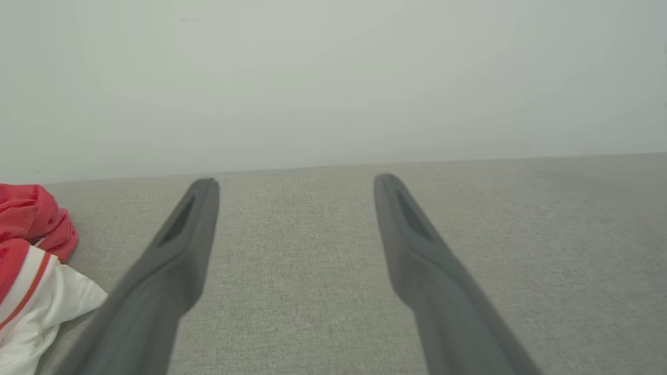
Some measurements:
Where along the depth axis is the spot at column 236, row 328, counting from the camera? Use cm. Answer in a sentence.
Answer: The spot at column 236, row 328 has a depth from the camera of 26 centimeters.
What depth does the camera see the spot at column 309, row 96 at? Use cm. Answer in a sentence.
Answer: From where the picture was taken, the spot at column 309, row 96 is about 61 centimeters away.
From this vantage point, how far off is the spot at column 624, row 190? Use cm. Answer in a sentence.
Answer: Relative to the camera, the spot at column 624, row 190 sits at a depth of 44 centimeters.
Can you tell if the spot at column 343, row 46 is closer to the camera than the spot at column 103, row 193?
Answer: no
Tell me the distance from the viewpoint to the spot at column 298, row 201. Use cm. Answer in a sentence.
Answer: The camera sees the spot at column 298, row 201 at a depth of 40 centimeters.
